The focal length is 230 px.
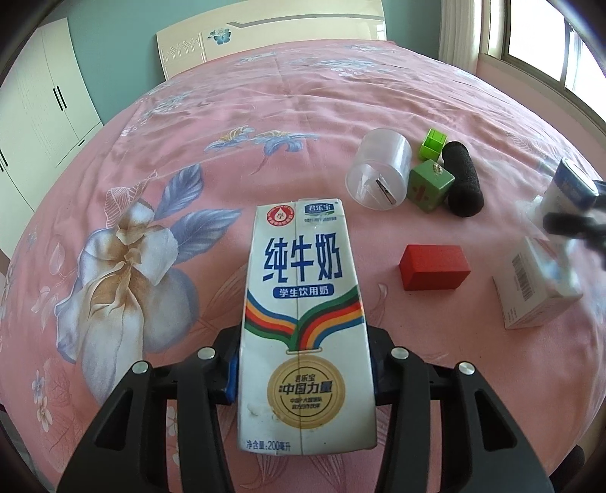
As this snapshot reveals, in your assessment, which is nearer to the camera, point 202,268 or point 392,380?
point 392,380

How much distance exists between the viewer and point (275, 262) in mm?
103

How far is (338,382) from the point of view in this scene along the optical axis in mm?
69

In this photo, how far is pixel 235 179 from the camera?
0.658ft

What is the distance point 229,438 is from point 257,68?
3.162 feet

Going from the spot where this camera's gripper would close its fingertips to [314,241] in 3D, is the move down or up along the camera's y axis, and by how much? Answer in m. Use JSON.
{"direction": "up", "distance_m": 0.040}

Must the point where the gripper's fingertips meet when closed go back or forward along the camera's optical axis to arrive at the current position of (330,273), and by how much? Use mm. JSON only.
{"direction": "back", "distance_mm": 34}

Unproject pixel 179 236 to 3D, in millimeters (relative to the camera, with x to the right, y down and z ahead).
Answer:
(-101, -12, 166)

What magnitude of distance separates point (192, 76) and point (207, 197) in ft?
4.13

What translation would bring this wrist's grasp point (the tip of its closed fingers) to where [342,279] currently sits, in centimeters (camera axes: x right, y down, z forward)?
(1.6, -2.4, -3.6)

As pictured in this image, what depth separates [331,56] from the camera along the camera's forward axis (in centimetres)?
67.8

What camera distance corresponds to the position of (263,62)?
2.432 feet

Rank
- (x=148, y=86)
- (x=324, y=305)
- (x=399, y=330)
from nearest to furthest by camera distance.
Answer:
(x=324, y=305) → (x=399, y=330) → (x=148, y=86)

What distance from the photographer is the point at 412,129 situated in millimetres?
243

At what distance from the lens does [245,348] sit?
80 mm

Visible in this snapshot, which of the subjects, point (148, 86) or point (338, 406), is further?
point (148, 86)

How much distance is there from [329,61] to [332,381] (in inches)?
34.87

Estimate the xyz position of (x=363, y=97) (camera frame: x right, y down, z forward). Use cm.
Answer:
(10.0, -26.6, 32.7)

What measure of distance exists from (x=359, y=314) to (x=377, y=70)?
67.3cm

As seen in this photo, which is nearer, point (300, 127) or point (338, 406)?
point (338, 406)

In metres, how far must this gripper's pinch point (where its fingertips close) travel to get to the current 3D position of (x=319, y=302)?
0.04

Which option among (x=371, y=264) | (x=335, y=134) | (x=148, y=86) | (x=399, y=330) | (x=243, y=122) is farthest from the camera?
(x=148, y=86)

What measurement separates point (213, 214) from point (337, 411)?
0.543ft

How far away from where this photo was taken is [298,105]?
0.30 m

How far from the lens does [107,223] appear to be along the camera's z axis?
20.0 centimetres

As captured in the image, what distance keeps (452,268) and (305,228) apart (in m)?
0.09

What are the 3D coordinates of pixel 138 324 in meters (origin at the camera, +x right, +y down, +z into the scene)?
(-0.123, 0.053, 0.133)
